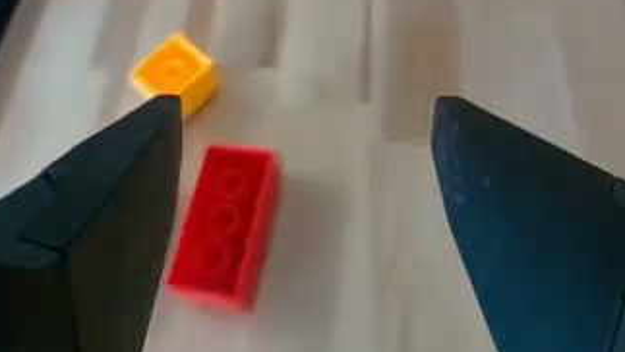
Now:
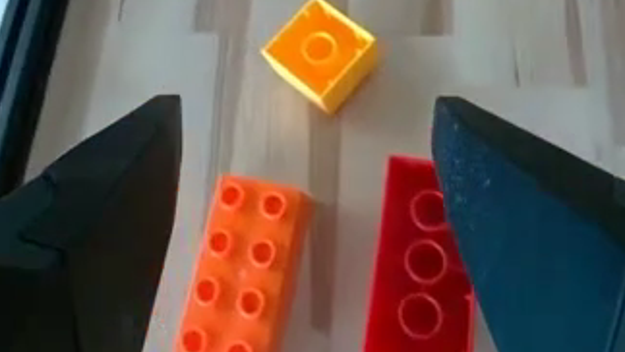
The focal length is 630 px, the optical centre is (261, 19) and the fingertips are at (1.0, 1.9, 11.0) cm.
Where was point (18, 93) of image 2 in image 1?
out of view
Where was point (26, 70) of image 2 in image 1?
out of view
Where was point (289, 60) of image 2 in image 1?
[147, 81]
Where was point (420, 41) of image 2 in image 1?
[256, 73]
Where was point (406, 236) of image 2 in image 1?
[211, 202]
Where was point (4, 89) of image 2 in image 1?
out of view
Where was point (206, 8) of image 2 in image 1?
[102, 53]
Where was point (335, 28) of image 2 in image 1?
[185, 55]
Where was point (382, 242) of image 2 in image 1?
[191, 207]
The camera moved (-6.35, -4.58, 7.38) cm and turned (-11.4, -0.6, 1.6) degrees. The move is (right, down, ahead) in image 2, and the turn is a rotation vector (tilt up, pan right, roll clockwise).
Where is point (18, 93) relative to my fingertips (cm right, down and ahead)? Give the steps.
In image 1: out of view, so can't triangulate
Depth by eye ≈ 28.2 cm
Right of the camera ≈ -11.0 cm
Down from the camera ≈ 3.4 cm
From the fingertips = (right, down, depth) - fingertips = (-11.0, 3.4, 28.2) - (1.0, 1.9, 11.0) = (-12.0, 1.5, 17.2) cm
Between the fingers? no
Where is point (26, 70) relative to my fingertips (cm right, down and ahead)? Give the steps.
In image 1: out of view, so can't triangulate
Depth by eye ≈ 28.9 cm
Right of the camera = (x - centre x) · depth / focal length = (26 - 261) · 28.9 / 630 = -10.8 cm
Down from the camera = (y - centre y) · depth / focal length = (70 - 19) · 28.9 / 630 = 2.3 cm
From the fingertips = (right, down, depth) - fingertips = (-10.8, 2.3, 28.9) - (1.0, 1.9, 11.0) = (-11.8, 0.4, 17.9) cm
Between the fingers? no
